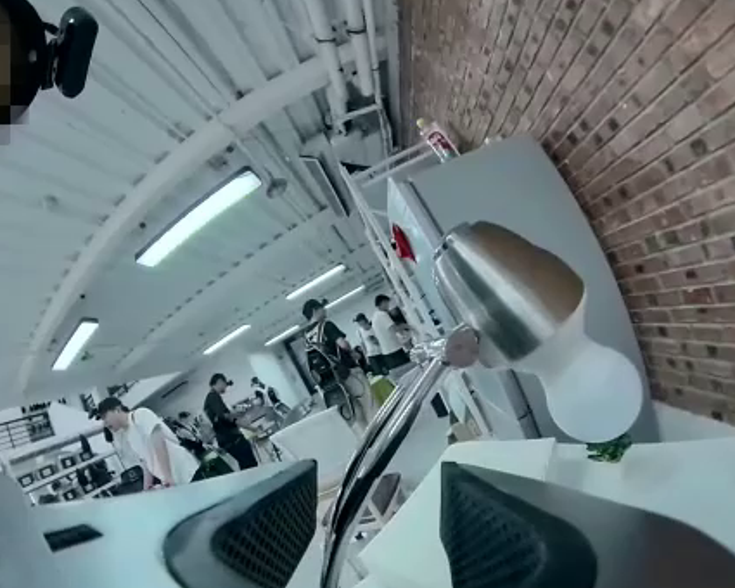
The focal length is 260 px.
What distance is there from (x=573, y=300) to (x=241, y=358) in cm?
450.2

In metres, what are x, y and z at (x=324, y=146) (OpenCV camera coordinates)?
(-0.363, -1.268, 2.121)

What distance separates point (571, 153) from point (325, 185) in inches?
86.76

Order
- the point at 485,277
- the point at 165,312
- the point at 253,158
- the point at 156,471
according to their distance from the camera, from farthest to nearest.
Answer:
the point at 165,312
the point at 253,158
the point at 156,471
the point at 485,277

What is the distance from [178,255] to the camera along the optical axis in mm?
2640

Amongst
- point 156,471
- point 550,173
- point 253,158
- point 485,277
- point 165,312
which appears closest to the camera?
point 485,277

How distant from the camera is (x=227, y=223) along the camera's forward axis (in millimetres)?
2716

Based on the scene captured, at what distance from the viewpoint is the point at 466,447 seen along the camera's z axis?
0.497 meters

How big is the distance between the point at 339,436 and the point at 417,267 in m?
1.062

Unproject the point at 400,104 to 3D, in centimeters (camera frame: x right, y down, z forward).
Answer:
(24.7, -148.1, 185.1)

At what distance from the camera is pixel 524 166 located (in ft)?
2.581

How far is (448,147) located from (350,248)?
3.225 meters

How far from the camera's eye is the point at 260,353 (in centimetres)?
399.4

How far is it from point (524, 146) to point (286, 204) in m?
2.710

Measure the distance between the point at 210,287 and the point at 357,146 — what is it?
9.592ft

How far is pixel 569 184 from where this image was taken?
824 millimetres

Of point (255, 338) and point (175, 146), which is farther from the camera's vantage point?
point (255, 338)

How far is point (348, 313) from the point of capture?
13.604 feet

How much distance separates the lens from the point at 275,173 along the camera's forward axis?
245.8 centimetres

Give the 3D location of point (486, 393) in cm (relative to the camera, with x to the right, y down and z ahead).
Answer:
(49.6, 39.9, 96.6)

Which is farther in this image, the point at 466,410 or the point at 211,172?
the point at 211,172

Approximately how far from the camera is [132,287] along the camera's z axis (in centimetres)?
252.5

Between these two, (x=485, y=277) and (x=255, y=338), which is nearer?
(x=485, y=277)
